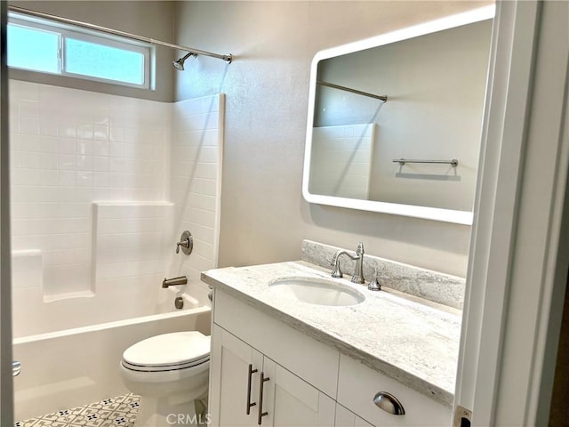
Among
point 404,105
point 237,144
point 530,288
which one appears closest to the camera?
point 530,288

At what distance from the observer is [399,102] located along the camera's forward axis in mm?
1555

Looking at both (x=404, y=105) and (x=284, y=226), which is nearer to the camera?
(x=404, y=105)

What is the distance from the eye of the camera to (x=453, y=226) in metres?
1.39

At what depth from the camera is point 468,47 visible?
1.34 metres

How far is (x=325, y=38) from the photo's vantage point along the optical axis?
1838mm

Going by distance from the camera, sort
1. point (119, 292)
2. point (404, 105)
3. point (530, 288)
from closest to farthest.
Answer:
point (530, 288) < point (404, 105) < point (119, 292)

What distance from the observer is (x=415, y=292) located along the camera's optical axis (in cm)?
148

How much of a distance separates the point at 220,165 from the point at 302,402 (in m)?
1.64

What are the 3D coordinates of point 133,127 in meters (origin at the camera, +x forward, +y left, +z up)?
(2.95, 1.07, 0.61)

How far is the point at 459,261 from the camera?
1376 mm

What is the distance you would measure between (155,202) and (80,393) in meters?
1.37

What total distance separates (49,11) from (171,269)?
73.2 inches

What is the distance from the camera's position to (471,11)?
4.32ft

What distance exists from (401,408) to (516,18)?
0.80m

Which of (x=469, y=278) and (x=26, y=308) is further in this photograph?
(x=26, y=308)

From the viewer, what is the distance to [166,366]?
1.87m

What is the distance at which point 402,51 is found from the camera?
153 cm

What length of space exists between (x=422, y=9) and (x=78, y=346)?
2.22 m

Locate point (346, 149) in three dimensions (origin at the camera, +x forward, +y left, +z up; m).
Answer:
(1.78, -0.26, 0.27)

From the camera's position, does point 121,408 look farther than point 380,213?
Yes

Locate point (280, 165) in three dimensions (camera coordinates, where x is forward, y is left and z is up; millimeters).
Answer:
(2113, 20, 246)

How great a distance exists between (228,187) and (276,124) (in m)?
0.56
